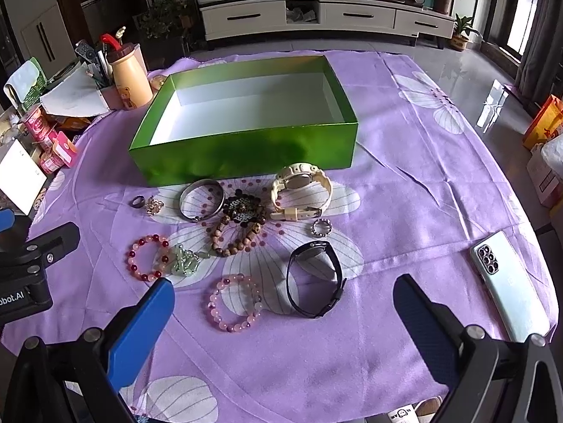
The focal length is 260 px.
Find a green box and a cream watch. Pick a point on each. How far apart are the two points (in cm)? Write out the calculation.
Green box: pixel (260, 115), depth ≈ 40.6 cm
Cream watch: pixel (297, 175), depth ≈ 28.4 cm
Gap in the image plane ≈ 12.4 cm
Depth gap = 40.6 − 28.4 = 12.2 cm
Distance = √(gap in the image plane² + depth gap²) = √(12.4² + 12.2²) = 17.4 cm
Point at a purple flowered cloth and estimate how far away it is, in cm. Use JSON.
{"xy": [422, 192], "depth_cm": 30.3}
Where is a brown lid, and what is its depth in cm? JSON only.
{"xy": [114, 56], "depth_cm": 36.9}
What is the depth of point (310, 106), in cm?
41.4
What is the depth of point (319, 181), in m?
0.304
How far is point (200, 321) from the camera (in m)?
0.226
